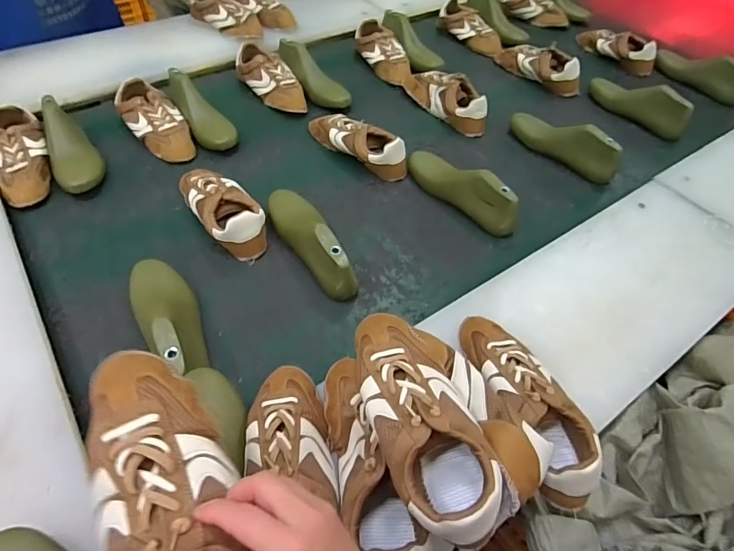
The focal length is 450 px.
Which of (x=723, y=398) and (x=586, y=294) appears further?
(x=586, y=294)

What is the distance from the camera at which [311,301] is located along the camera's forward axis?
2.273 ft

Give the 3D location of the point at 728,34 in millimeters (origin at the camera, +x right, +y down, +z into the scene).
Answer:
(1212, -810, 1504)

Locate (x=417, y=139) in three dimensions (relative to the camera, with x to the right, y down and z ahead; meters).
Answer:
(0.111, -0.301, 0.991)

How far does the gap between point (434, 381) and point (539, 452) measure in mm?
116

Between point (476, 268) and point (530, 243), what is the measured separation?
0.106 meters

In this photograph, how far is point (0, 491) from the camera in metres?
0.468

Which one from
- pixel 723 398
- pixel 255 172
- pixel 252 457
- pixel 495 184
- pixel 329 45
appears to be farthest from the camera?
pixel 329 45

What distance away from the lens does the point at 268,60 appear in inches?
39.93

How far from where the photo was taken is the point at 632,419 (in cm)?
58.4

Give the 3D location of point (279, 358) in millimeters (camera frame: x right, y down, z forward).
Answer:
(-124, 118, 635)

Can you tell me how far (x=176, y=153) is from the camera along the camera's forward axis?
0.880 metres

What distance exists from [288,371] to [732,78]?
4.228 ft

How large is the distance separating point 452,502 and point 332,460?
0.136m

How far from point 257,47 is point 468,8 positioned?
636 mm

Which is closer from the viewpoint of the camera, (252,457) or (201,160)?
(252,457)

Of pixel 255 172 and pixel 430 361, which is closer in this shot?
pixel 430 361

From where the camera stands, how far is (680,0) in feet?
5.246

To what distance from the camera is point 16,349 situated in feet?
1.848

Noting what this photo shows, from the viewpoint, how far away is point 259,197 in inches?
33.24

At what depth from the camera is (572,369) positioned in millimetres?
600

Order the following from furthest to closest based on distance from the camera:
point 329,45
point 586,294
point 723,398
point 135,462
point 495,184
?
point 329,45
point 495,184
point 586,294
point 723,398
point 135,462

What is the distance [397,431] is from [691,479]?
41.1 centimetres
